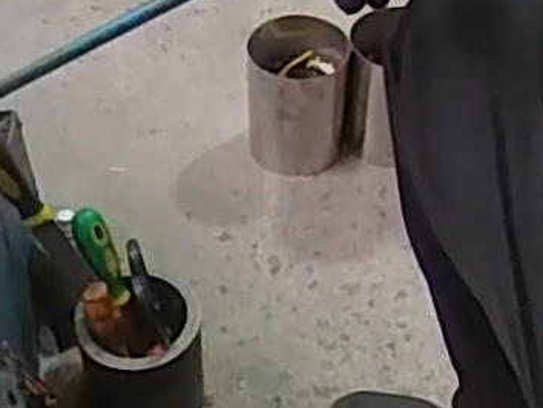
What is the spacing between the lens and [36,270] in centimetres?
97.8

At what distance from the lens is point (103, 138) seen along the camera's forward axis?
48.23 inches

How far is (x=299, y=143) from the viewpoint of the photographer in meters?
1.172

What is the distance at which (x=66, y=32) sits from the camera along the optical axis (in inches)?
55.63

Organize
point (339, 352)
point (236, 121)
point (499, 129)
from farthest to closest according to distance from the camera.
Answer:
1. point (236, 121)
2. point (339, 352)
3. point (499, 129)

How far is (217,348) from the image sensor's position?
40.00 inches

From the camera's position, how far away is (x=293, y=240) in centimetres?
111.9

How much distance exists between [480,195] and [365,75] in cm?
52.9

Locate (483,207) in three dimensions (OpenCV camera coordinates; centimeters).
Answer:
(13.8, 0.2, 62.4)

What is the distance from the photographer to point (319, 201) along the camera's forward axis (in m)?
1.155

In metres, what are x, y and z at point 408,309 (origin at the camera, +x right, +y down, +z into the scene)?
(0.150, 0.114, 1.048)

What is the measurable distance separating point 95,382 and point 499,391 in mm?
384

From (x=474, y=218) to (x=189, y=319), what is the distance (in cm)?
31.8

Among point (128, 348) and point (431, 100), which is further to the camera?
point (128, 348)

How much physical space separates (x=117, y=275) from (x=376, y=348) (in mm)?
305

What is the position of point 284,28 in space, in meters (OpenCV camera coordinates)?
(0.016, -0.216, 1.164)

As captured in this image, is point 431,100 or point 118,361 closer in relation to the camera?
point 431,100

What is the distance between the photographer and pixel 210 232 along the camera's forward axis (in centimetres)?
112.6

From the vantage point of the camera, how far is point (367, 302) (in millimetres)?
1057

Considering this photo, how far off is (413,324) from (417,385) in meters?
0.075

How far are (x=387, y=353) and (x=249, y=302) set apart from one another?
161 millimetres

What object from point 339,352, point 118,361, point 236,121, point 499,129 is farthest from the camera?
point 236,121

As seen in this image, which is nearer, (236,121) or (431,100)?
(431,100)
